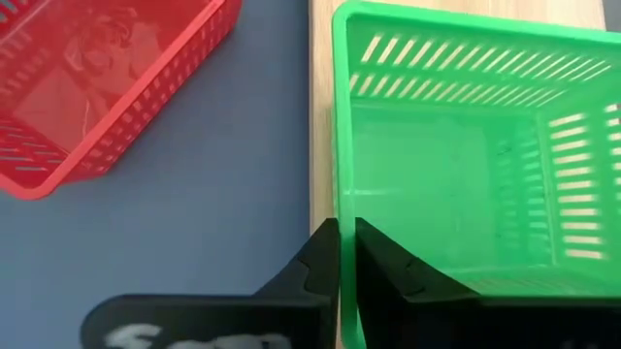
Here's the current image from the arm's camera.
### For the green basket at x=466, y=166, what's the left/right correction for the gripper?
78 millimetres right, more or less.

### If we only count the gripper's forward direction, how far is the green basket at x=466, y=166 from the fingertips?
Approx. 74 millimetres.

